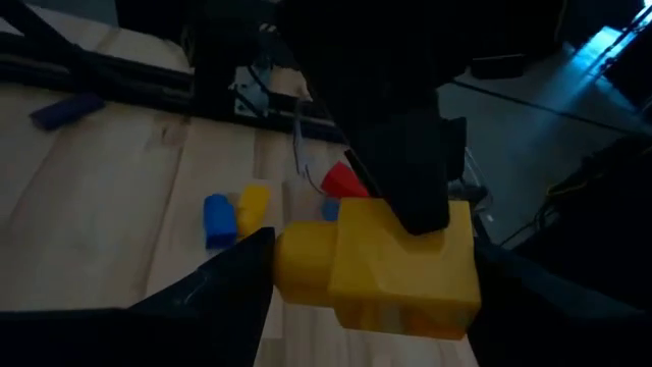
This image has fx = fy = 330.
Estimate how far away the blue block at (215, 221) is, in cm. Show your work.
Physical size ≈ 3.3 cm
Opposite edges: (203, 222), (235, 220)
Size in the image = √((235 - 203)² + (222 - 220)²) = 32 px
Depth = focal length × physical size / size in the image = 330 × 3.3 / 32 = 34.0 cm
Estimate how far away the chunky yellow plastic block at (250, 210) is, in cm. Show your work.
Physical size ≈ 3.1 cm
Opposite edges: (237, 207), (263, 214)
Size in the image = √((263 - 237)² + (214 - 207)²) = 27 px
Depth = focal length × physical size / size in the image = 330 × 3.1 / 27 = 37.9 cm
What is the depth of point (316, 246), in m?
0.092
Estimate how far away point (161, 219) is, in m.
0.371
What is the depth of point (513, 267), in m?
0.075
